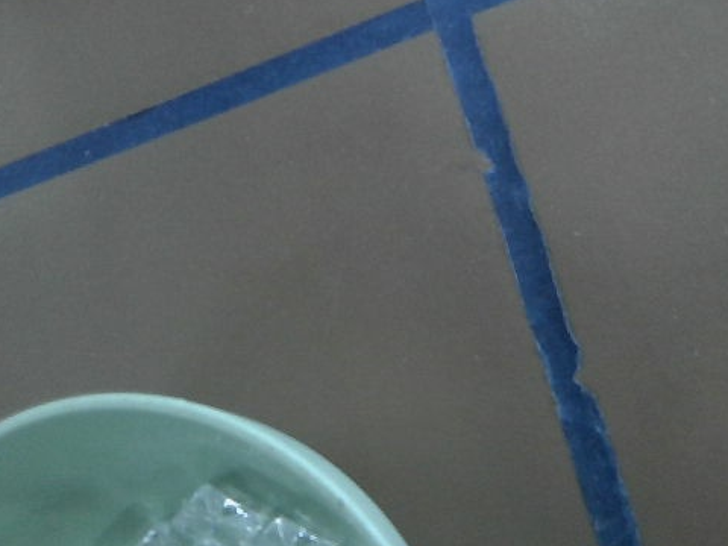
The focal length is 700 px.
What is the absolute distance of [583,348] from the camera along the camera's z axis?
0.168 metres

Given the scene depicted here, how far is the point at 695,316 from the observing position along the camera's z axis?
16.2cm

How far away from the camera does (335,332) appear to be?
185 millimetres

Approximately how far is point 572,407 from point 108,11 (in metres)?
0.177

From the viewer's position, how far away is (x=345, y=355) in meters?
0.184

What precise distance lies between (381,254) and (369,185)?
0.019m

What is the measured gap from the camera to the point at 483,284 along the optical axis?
0.577 feet

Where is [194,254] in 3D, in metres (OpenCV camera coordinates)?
(-0.047, -0.005, 0.198)

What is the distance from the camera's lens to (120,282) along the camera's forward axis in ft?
0.669

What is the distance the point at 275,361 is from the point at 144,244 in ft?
0.172

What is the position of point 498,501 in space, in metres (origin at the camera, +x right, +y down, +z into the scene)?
(0.033, 0.055, 0.170)

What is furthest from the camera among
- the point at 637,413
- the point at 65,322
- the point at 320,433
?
the point at 65,322

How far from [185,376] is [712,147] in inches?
5.81

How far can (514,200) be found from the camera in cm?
17.6

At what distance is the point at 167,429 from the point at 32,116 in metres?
0.127

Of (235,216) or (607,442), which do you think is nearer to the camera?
(607,442)

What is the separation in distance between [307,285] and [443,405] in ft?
0.157

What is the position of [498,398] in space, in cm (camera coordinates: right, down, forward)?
(3.3, 3.1, 17.2)

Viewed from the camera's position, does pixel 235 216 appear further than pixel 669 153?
Yes

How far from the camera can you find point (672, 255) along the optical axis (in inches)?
6.48

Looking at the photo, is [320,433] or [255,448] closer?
[255,448]

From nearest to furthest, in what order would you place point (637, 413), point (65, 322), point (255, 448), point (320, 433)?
point (255, 448) → point (637, 413) → point (320, 433) → point (65, 322)

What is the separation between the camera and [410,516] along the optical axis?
0.175 metres
